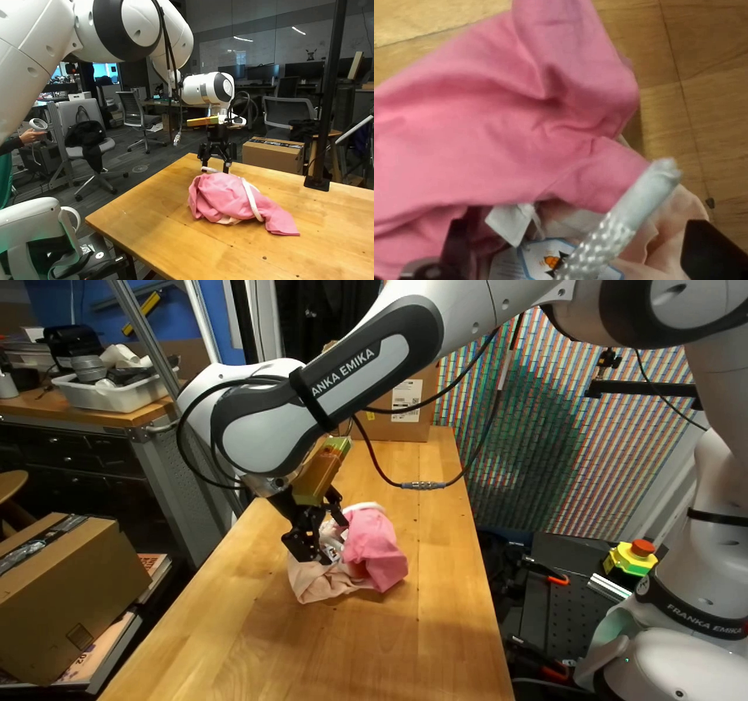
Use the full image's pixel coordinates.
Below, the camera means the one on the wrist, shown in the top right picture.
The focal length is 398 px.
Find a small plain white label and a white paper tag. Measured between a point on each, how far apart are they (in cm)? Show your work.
Small plain white label: pixel (509, 226), depth ≈ 16.1 cm
White paper tag: pixel (544, 257), depth ≈ 19.0 cm
Difference in the image plane ≈ 2.5 cm
Depth difference = 19.0 - 16.1 = 2.9 cm
Straight-line distance = √(difference in the image plane² + depth difference²) = √(2.5² + 2.9²) = 3.8 cm
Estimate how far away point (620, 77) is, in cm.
15.5
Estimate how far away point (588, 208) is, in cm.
15.9
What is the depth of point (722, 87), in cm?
24.5
